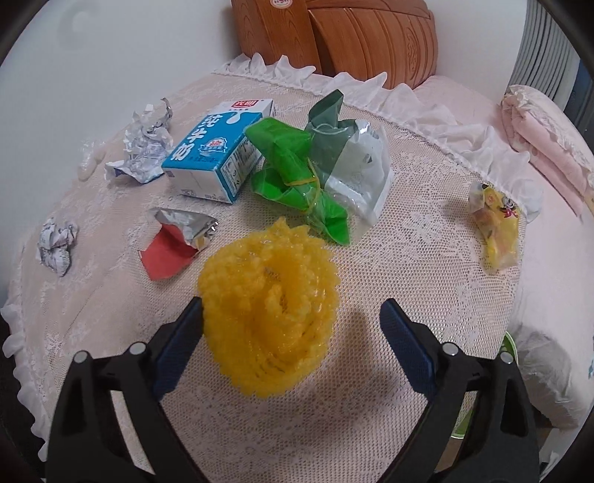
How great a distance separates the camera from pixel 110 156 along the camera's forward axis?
0.866ft

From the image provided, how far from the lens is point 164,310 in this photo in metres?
0.144

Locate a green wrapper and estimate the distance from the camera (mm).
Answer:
[293, 175], 129 mm

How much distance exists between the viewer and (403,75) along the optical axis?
0.667 meters

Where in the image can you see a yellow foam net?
(271,308)

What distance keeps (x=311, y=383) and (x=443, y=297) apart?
0.331ft

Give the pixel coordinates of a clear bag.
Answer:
[356,167]

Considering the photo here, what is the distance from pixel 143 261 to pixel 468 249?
0.790 feet

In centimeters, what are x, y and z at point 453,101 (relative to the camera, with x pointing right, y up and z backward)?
(86.8, 76.1, -82.6)

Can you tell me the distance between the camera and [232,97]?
291mm

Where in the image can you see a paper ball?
(56,245)

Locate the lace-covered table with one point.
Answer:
(408, 260)

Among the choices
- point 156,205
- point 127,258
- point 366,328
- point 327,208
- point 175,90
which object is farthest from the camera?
point 175,90

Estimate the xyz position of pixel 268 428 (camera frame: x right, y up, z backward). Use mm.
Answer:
(-15, -110, -101)

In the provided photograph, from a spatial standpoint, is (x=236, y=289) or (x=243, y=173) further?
(x=243, y=173)

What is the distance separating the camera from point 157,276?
0.130 metres

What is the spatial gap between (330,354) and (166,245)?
0.440 feet

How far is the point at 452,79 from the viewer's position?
3.288 feet

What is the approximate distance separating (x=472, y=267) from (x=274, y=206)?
0.531 feet

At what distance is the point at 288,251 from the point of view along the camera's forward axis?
10.4 cm

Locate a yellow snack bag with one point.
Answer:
(498, 230)

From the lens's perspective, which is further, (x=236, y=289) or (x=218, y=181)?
(x=218, y=181)

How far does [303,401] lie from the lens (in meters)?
0.109
